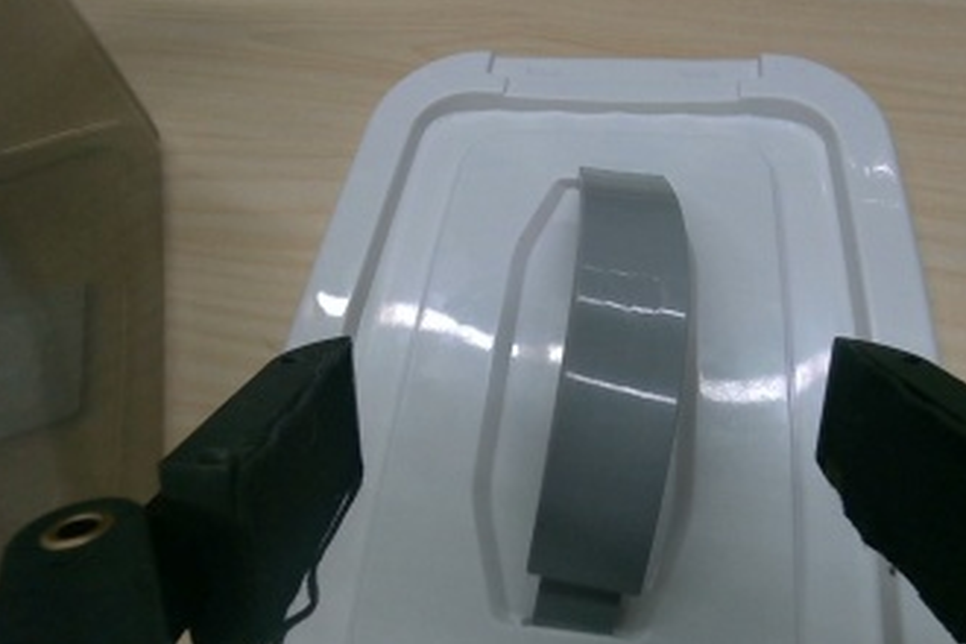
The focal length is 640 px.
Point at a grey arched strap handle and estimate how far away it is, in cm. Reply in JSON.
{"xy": [624, 355], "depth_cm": 13.2}
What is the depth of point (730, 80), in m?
0.225
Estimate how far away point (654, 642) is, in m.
0.146
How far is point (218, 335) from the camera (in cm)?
19.6
